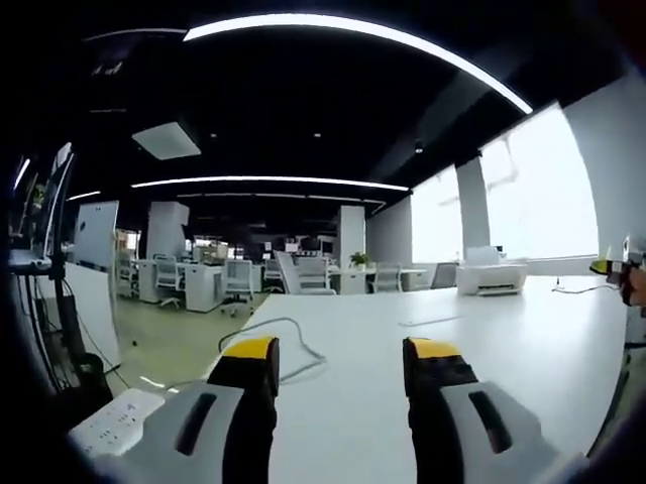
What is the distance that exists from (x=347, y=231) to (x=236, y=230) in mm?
3106

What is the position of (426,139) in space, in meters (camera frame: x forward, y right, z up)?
(2.786, 1.372, 1.566)

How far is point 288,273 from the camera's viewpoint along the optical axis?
4.635 feet

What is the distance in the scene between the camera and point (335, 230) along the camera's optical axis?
6289 mm

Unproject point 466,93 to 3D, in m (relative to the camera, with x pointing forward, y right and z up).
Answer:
(1.645, 1.493, 1.708)

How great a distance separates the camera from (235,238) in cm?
402.3

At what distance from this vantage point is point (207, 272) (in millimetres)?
2955

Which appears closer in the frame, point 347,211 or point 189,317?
point 189,317

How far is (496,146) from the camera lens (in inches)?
90.32

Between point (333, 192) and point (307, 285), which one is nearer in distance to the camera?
point (307, 285)

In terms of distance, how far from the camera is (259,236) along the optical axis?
17.929 feet

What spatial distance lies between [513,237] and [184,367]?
3936 mm

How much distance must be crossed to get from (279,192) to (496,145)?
16.006ft

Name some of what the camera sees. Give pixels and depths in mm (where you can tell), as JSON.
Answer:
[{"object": "white power strip", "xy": [113, 424]}, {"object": "white printer", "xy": [492, 275], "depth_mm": 898}, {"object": "white desk", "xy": [505, 333], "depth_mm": 374}, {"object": "grey cable", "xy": [301, 339]}]

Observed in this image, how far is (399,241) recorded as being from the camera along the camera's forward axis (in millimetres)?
5397

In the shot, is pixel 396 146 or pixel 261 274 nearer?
pixel 396 146

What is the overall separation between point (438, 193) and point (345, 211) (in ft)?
9.41

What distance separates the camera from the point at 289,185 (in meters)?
4.94
